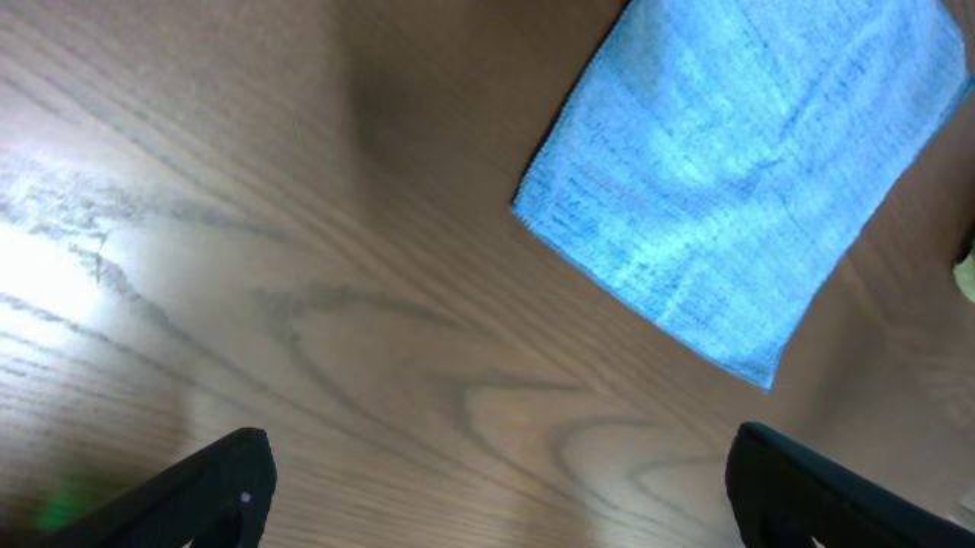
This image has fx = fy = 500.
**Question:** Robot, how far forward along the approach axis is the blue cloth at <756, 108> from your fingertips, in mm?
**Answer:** 264 mm

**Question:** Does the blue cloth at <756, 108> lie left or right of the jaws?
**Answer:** right

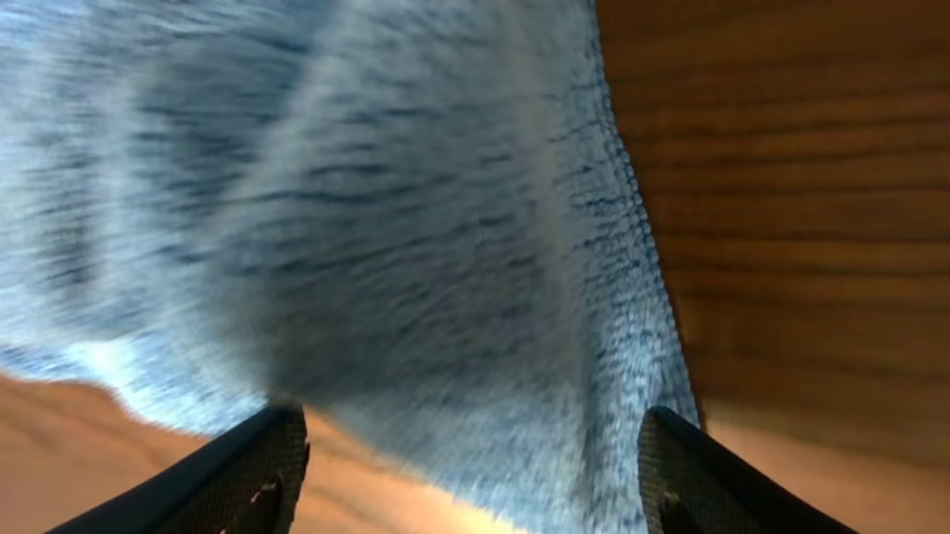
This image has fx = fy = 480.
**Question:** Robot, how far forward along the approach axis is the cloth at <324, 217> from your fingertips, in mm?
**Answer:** 46 mm

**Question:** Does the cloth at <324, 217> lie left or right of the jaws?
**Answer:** left

